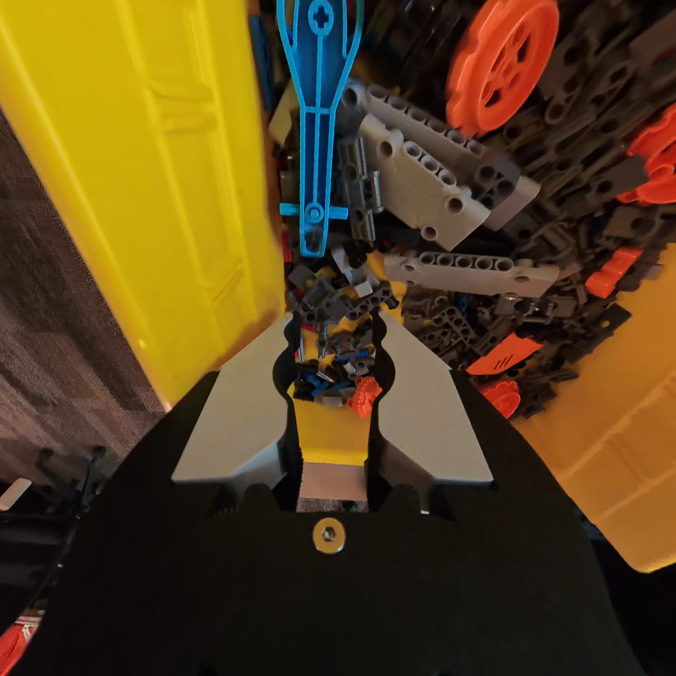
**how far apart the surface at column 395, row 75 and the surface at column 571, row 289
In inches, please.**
4.9

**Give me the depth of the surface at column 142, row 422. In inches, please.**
60.0

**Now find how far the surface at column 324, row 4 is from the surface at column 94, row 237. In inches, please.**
3.7

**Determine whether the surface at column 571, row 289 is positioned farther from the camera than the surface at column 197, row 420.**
Yep

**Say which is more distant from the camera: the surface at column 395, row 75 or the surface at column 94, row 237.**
surface at column 395, row 75

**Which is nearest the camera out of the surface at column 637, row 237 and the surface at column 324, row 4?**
surface at column 324, row 4

